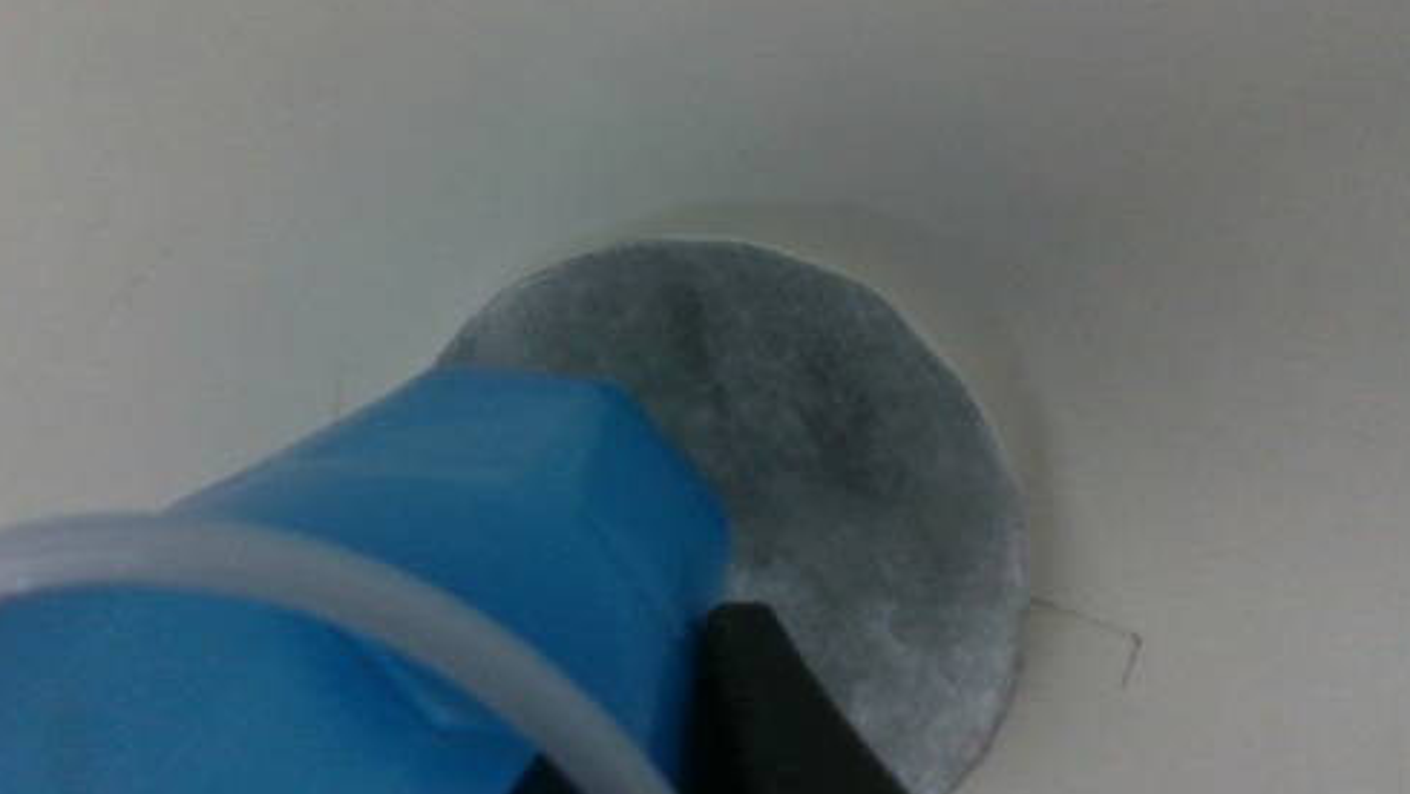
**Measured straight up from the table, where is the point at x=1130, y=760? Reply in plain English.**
Its height is 0 mm.

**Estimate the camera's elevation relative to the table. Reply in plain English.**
It's 175 mm up.

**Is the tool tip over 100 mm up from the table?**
nope

